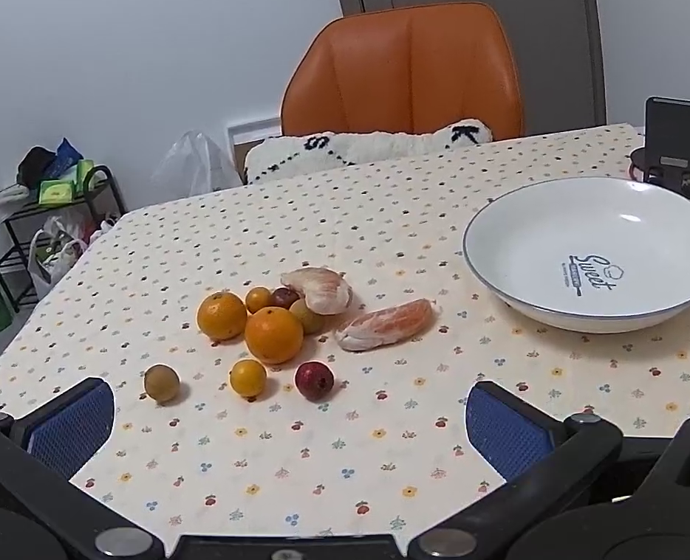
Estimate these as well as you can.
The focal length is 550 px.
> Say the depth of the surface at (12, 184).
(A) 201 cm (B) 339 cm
(A) 201 cm
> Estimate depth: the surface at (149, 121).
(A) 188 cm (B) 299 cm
(A) 188 cm
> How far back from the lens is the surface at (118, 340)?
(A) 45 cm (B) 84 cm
(A) 45 cm
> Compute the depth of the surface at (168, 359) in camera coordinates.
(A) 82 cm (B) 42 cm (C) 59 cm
(B) 42 cm
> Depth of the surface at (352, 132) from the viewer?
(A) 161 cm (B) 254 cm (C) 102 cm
(C) 102 cm
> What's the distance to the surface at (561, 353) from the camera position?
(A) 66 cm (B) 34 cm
(B) 34 cm
